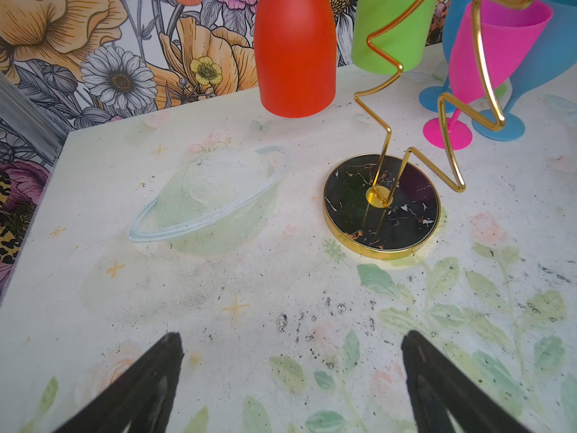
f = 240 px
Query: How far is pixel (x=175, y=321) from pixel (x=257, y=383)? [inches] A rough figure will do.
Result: 5
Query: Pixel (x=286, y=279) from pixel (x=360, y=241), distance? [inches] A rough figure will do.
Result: 4
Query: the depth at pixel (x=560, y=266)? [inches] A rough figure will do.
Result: 11
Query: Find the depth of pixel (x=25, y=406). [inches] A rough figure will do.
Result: 11
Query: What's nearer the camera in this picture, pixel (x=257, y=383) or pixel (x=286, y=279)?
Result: pixel (x=257, y=383)
